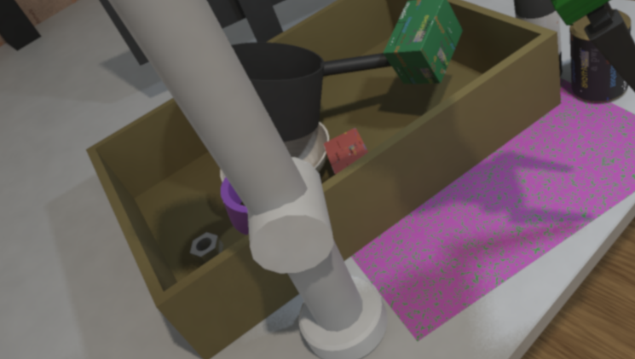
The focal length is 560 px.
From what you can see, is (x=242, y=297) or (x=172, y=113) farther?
(x=172, y=113)

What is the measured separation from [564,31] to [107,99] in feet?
3.162

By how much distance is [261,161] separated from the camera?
0.455 m

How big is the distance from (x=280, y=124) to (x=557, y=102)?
0.399 m

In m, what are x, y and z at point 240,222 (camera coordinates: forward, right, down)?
(0.712, -0.096, 0.053)

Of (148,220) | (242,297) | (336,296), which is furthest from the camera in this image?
(148,220)

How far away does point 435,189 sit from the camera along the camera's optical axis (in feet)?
2.473

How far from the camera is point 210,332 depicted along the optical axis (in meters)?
0.669

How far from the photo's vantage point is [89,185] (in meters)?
1.056

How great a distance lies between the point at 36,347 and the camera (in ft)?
2.627

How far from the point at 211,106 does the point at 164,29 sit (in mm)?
66

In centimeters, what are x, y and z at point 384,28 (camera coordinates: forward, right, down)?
(106.8, 12.9, -28.8)

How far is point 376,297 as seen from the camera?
2.071ft

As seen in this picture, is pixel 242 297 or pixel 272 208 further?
pixel 242 297

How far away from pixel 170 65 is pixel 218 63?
0.108 feet

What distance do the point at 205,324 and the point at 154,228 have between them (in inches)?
11.28

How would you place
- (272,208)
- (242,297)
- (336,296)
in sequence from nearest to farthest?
(272,208) < (336,296) < (242,297)

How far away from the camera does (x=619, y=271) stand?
132.1 centimetres

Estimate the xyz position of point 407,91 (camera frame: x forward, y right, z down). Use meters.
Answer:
(0.939, 0.152, -0.147)

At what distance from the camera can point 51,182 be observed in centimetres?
110.7

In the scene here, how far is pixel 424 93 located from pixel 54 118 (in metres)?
0.874

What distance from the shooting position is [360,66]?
83.2 cm
